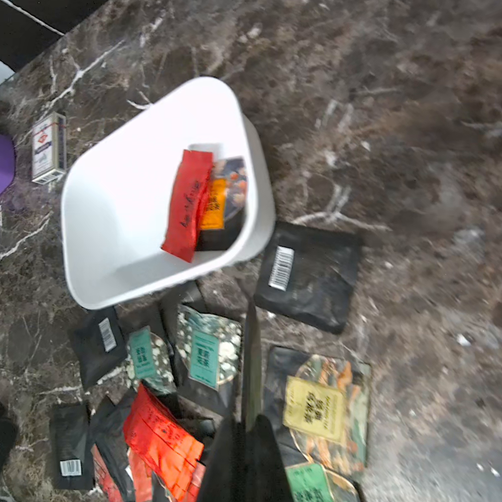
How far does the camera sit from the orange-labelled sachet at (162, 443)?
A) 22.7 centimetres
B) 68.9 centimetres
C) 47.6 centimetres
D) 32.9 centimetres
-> D
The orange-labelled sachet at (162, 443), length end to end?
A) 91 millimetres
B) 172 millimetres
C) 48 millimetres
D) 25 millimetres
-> A
